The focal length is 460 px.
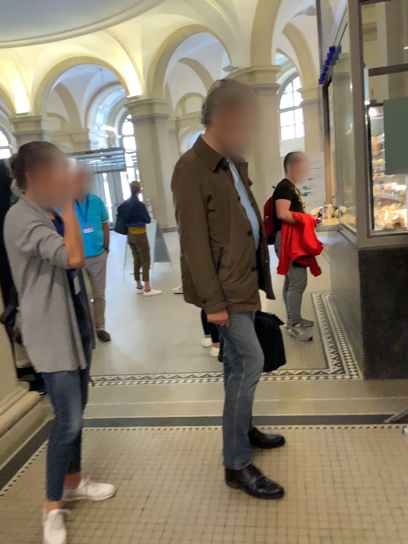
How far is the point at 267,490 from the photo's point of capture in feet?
7.09

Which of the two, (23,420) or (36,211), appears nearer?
(36,211)

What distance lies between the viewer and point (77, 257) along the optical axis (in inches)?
73.7

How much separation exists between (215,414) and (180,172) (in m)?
1.63

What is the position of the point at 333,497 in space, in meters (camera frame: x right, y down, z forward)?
(0.59, 1.03, 2.13)

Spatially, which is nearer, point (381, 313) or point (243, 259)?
point (243, 259)

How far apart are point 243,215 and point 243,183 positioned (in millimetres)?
192

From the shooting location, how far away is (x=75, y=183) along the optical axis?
1.91 meters

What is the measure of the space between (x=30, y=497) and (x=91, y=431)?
2.00 feet

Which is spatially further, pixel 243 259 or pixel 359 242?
pixel 359 242

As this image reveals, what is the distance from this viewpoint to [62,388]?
6.52 feet

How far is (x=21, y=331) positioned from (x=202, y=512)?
1.17 metres

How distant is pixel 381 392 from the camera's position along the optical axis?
309 centimetres

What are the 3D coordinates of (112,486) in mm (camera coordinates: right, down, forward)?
(-463, 1089, 2354)

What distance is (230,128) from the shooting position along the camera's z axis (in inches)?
84.4

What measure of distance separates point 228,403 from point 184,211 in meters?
0.95

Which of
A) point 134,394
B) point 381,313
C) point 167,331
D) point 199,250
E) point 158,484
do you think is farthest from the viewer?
point 167,331

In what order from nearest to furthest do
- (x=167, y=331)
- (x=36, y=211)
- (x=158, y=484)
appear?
(x=36, y=211), (x=158, y=484), (x=167, y=331)

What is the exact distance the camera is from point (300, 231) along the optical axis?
4.18 meters

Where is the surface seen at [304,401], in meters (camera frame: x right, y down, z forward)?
(0.66, 0.85, 3.04)

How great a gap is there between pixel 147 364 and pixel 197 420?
4.00 feet

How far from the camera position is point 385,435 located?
258cm

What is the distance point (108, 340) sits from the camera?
450cm
